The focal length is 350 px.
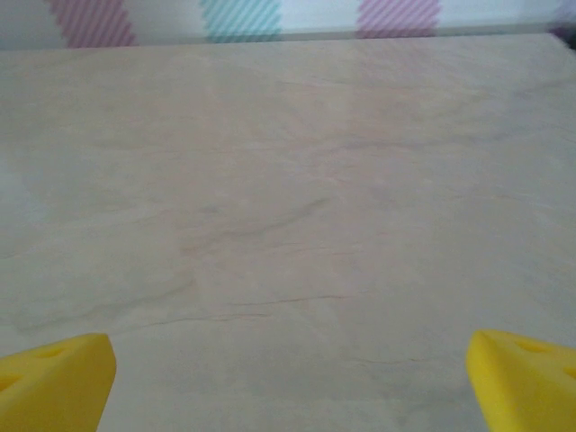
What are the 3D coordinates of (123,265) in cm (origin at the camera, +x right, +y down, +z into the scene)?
(-9.2, 2.8, 20.1)

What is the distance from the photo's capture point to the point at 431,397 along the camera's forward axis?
0.486 feet

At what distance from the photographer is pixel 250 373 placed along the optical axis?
0.159 metres

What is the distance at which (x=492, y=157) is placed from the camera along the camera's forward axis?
245mm

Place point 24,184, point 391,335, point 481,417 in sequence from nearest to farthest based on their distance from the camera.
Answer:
point 481,417 < point 391,335 < point 24,184

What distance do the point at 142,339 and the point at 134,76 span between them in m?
0.287

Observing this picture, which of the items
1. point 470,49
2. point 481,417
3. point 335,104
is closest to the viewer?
point 481,417

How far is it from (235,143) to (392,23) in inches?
10.25

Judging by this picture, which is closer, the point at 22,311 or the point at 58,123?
the point at 22,311

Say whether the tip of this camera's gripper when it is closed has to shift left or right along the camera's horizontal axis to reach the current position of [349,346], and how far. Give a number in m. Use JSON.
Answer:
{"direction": "right", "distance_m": 0.029}

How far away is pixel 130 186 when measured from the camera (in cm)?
24.6

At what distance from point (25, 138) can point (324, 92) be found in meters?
0.258

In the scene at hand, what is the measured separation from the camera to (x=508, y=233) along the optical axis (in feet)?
0.662

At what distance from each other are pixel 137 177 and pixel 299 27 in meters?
0.272

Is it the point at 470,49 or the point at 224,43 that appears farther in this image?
the point at 224,43

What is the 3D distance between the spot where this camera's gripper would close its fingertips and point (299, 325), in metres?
0.082

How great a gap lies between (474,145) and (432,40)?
0.597ft

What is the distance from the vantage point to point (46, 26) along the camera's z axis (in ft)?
1.361

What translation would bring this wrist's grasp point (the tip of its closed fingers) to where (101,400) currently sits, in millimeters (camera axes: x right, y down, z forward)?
(-47, 11, -5)

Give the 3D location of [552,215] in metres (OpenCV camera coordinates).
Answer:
(0.160, -0.001, 0.209)

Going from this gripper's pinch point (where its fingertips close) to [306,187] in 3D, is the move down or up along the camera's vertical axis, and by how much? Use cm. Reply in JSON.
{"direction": "up", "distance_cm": 5.5}

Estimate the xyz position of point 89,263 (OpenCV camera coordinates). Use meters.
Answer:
(-0.113, 0.027, 0.204)

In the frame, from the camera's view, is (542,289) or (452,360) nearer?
(452,360)

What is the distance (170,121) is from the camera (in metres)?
0.297

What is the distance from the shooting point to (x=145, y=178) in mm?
250

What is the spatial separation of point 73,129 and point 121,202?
0.377ft

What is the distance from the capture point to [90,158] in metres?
0.269
